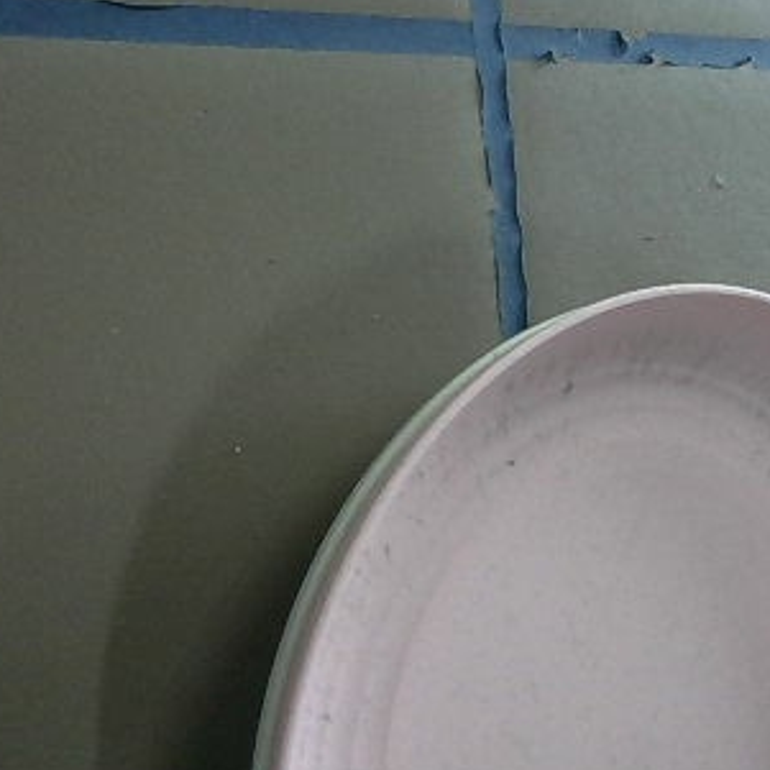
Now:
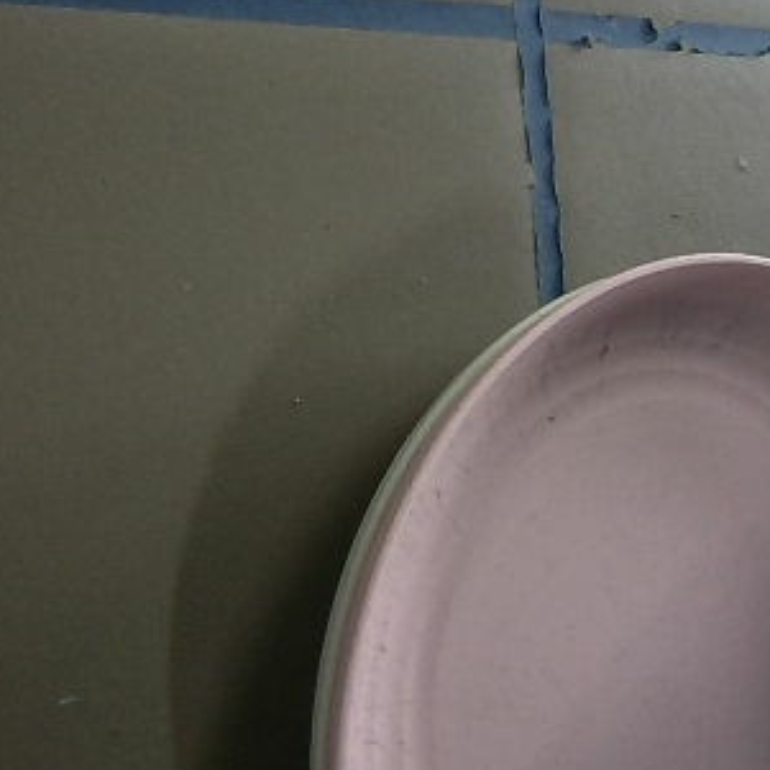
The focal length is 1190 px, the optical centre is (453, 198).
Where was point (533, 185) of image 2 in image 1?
[494, 210]
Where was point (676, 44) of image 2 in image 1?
[647, 57]
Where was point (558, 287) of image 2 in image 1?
[522, 320]
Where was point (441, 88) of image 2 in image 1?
[393, 110]
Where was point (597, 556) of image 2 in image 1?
[562, 606]
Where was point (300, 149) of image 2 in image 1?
[239, 180]
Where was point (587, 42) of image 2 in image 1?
[551, 57]
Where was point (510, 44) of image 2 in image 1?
[468, 62]
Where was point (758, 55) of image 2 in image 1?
[735, 65]
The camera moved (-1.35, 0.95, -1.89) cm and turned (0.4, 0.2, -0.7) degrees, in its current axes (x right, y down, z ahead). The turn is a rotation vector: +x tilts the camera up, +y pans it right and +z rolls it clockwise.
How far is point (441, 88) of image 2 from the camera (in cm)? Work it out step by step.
In image 1: (393, 110)
Lens distortion: small
Without the rotation = (393, 110) rotated by (-0.4, -0.2, 0.7) degrees = (390, 118)
Disparity in x = 390 − 441 = -51 px
Pixels from centre = 390 − 453 = -63 px
Depth = (focal length × move right − pixels from centre × move ahead) / disparity = (1190 × (-1.35) − (-63) × (-1.89)) / (-51) = (-1606.5 − 119.07) / (-51) = -1725.57 / (-51) = 33.8 cm
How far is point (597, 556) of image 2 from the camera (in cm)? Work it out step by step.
In image 1: (562, 606)
Lens distortion: small
Without the rotation = (562, 606) rotated by (-0.4, -0.2, 0.7) degrees = (553, 616)
Disparity in y = 616 − 556 = 60 px
Pixels from centre = 616 − 198 = 418 px
Depth = (focal length × move down − pixels from centre × move ahead) / disparity = (1190 × 0.95 − 418 × (-1.89)) / 60 = (1130.5 − (-790.02)) / 60 = 1920.52 / 60 = 32.0 cm
